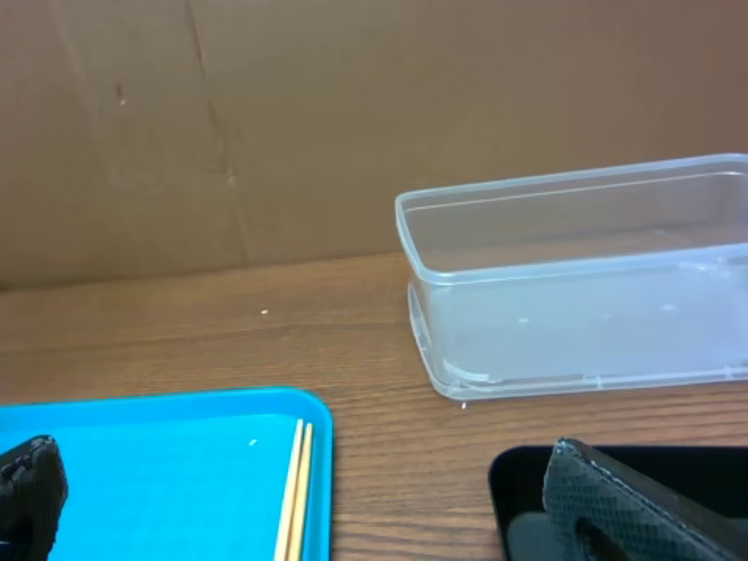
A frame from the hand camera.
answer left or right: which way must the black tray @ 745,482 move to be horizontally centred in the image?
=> left
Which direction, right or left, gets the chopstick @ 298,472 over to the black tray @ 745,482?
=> right
